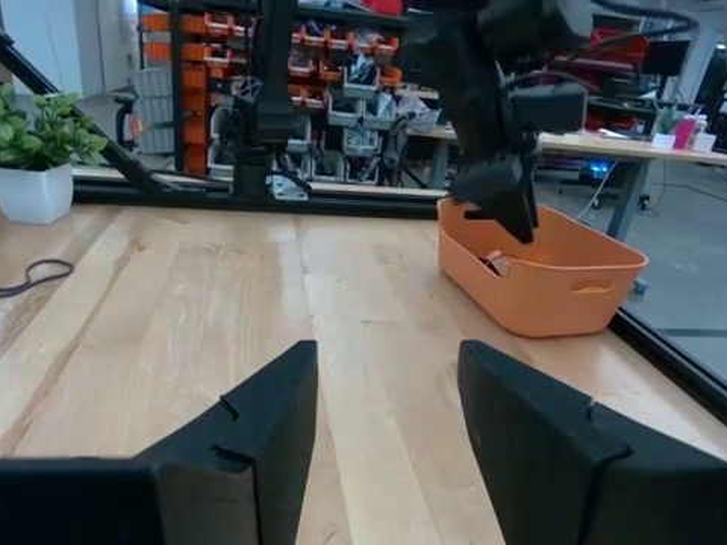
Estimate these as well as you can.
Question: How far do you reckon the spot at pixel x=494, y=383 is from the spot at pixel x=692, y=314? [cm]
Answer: 305

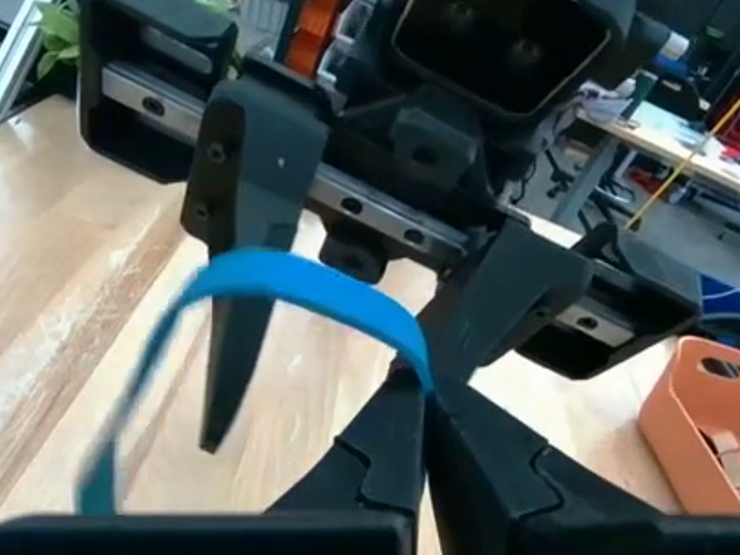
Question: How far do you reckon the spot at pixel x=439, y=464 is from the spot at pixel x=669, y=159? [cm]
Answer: 225

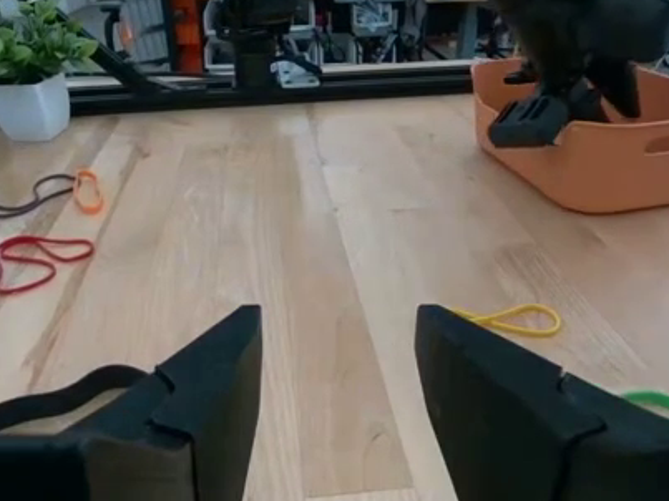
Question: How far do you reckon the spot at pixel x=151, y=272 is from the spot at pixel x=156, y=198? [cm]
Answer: 12

